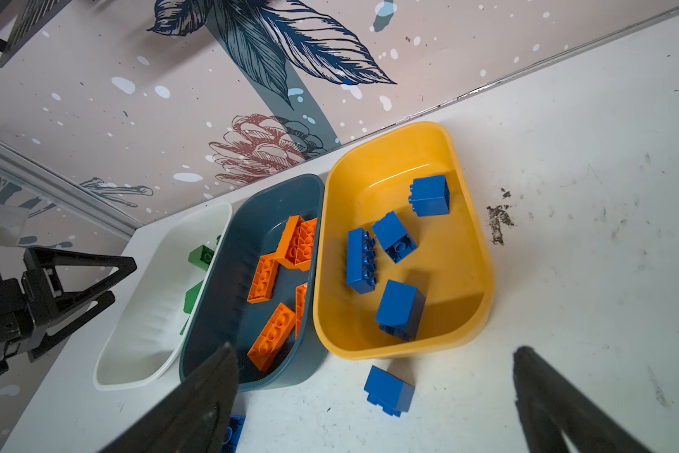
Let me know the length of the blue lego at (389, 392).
Approximately 4.0 cm
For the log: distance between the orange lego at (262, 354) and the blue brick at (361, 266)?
Approximately 15.1 cm
